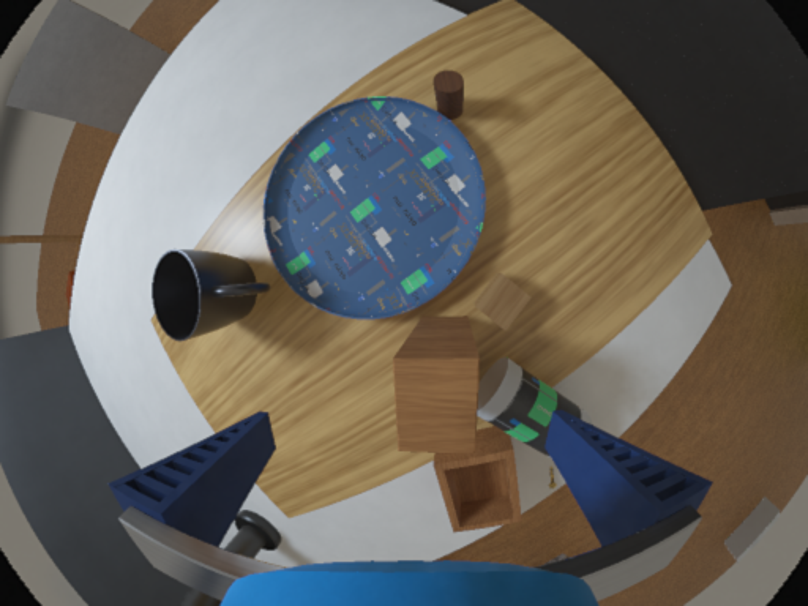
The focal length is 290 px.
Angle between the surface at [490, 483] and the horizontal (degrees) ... 0 degrees
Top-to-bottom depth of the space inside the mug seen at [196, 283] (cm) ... 8.4 cm
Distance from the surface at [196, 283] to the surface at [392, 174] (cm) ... 25.3 cm
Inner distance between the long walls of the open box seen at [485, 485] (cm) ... 5.7 cm
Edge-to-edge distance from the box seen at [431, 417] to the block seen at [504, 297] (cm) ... 1.2 cm
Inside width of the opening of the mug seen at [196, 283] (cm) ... 8.4 cm
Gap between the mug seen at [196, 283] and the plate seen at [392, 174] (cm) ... 1.4 cm
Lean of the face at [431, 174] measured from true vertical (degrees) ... 90 degrees
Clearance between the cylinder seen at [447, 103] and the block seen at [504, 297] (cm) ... 15.6 cm
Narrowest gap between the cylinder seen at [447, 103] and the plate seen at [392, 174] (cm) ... 0.6 cm
